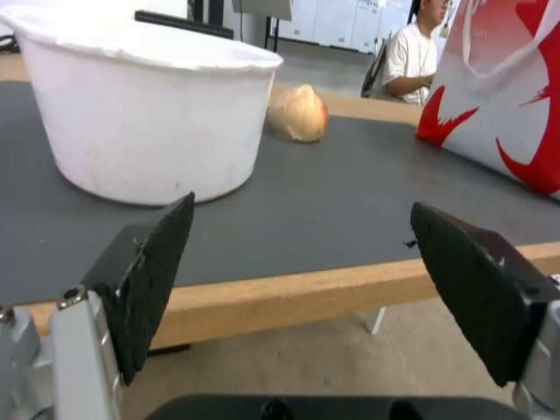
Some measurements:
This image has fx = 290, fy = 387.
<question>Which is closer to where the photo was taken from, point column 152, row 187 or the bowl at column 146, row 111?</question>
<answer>The bowl at column 146, row 111 sits closer.</answer>
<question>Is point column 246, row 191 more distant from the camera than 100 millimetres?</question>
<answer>Yes</answer>
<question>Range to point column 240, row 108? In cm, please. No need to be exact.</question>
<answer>Around 25 centimetres.</answer>
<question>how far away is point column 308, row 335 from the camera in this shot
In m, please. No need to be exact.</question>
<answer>The camera is 1.21 metres from point column 308, row 335.</answer>
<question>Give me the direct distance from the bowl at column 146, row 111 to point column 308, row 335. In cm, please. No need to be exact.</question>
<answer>It comes to 112 centimetres.</answer>
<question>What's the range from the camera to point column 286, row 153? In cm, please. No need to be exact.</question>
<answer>Close to 40 centimetres.</answer>
